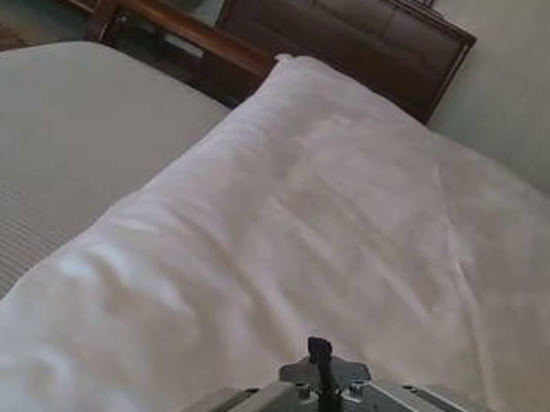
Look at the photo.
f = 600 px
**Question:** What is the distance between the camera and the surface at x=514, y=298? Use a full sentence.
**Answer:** The surface at x=514, y=298 appears at a camera distance of 25.2 in.

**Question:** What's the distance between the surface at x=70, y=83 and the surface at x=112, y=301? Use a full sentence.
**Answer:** The direct distance between the surface at x=70, y=83 and the surface at x=112, y=301 works out to 35.0 in.

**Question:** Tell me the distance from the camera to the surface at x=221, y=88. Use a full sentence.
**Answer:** The z-distance from the camera to the surface at x=221, y=88 is 120.4 in.

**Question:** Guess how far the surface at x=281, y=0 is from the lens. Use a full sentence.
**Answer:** The depth of the surface at x=281, y=0 is 113.7 in.

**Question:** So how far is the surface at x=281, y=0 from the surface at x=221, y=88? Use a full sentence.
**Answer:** The straight-line distance between the surface at x=281, y=0 and the surface at x=221, y=88 is 20.4 in.

